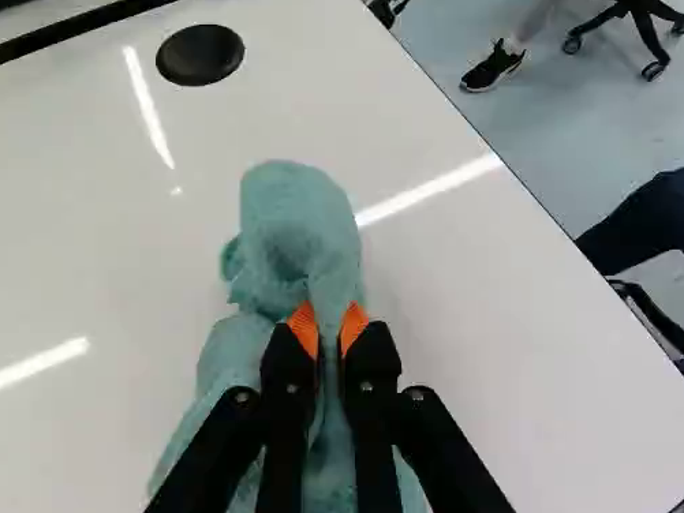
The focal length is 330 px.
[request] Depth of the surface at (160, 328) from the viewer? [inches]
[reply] 8.8 in
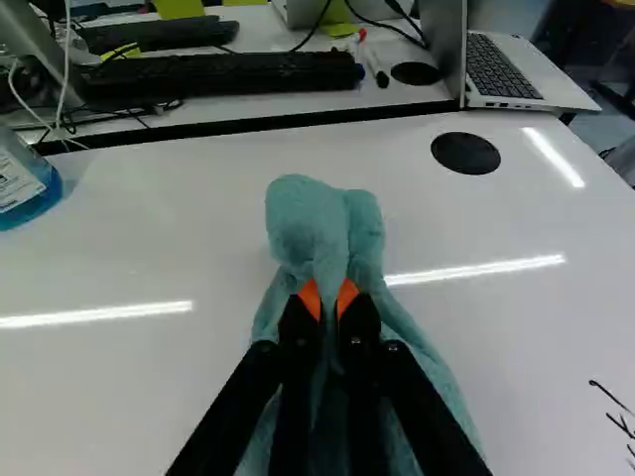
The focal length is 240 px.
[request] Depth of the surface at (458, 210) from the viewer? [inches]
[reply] 10.5 in
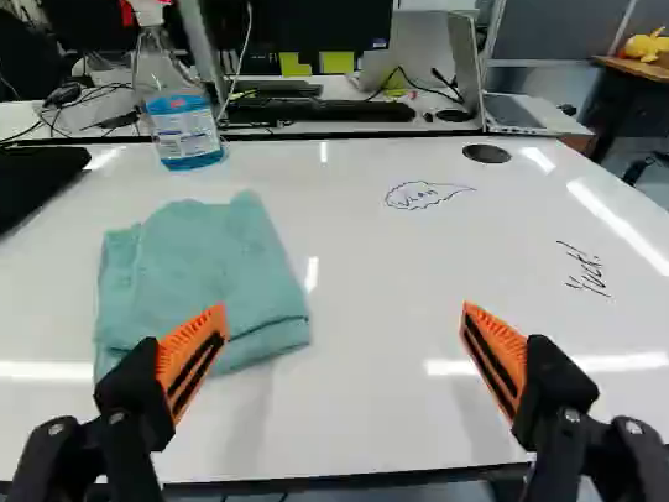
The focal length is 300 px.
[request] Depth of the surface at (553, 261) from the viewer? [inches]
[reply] 13.3 in
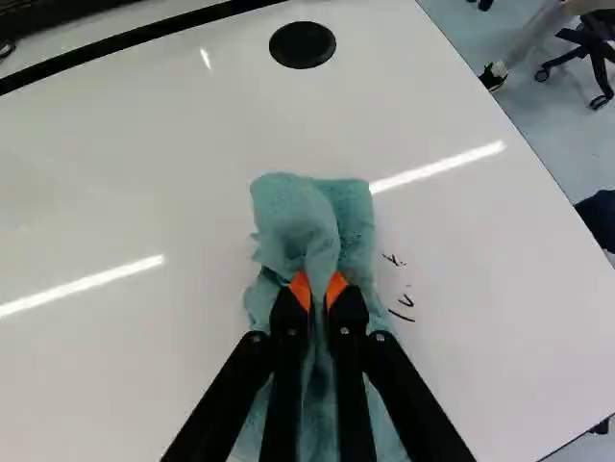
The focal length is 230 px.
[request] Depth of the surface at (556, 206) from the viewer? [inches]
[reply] 9.3 in
